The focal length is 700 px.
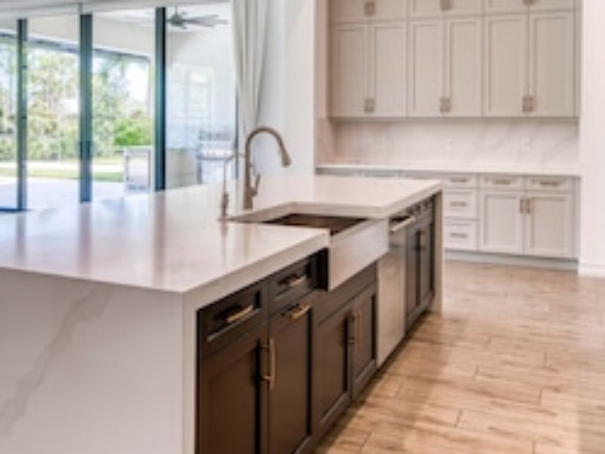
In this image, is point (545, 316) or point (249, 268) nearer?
point (249, 268)

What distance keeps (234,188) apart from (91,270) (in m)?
1.96

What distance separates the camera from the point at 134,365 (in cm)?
173

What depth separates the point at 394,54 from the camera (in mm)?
6710

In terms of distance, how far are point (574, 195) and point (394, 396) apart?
344 centimetres

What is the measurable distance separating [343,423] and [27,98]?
6.87m

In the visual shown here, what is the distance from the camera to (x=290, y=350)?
8.02ft

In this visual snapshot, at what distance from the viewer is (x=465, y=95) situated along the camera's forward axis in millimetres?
6558

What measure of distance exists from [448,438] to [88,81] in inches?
248

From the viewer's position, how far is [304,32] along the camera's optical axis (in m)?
6.46

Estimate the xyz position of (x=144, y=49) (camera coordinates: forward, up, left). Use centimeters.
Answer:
(758, 203, 181)

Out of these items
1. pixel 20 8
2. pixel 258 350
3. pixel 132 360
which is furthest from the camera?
pixel 20 8

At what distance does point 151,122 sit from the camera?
765cm

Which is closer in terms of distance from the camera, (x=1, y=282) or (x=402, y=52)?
(x=1, y=282)

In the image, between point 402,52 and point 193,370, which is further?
point 402,52

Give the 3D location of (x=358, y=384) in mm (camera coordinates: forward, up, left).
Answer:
(3314, -679, -232)

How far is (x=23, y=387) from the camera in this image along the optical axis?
1855mm

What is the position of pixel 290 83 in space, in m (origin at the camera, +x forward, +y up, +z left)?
(6.59, 1.40, 0.13)

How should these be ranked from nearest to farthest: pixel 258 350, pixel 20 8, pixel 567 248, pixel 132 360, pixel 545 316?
pixel 132 360 → pixel 258 350 → pixel 545 316 → pixel 567 248 → pixel 20 8

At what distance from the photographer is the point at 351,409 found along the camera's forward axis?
10.9 feet

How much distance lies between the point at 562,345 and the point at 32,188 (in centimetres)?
668

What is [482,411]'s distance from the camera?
3384 mm

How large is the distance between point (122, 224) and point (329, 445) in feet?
4.00
